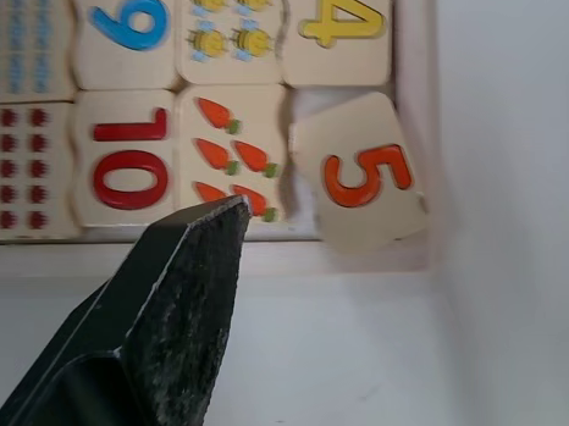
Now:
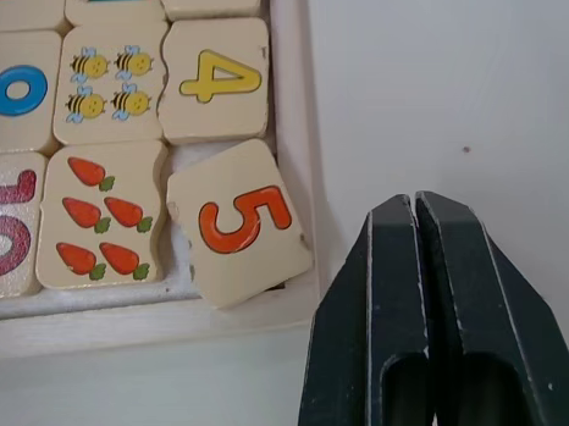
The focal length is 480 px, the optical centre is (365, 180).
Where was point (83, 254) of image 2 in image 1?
[216, 194]
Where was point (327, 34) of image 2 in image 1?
out of view
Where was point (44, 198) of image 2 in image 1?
[177, 137]
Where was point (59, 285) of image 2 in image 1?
hidden
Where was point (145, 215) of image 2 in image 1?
[271, 161]
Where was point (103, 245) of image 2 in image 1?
[234, 187]
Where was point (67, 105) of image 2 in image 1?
[189, 41]
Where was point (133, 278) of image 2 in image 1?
[263, 220]
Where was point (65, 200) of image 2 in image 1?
[196, 140]
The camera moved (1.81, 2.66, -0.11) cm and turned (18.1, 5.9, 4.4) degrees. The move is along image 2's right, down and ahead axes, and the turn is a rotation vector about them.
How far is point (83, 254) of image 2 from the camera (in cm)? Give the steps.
In image 1: (216, 194)
Lens distortion: small
Without the rotation = (216, 194) rotated by (-18.1, -5.9, -4.4) degrees = (155, 372)
Disparity in y = 372 - 254 = 118 px
Pixels from centre = 372 - 180 = 192 px
Depth = (focal length * move down - pixels from centre * move ahead) / disparity = (480 * 2.66 - 192 * (-0.11)) / 118 = (1276.8 - (-21.12)) / 118 = 1297.92 / 118 = 11.0 cm
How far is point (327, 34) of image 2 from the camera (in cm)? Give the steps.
In image 1: out of view, so can't triangulate
Depth by eye ~ 13.4 cm
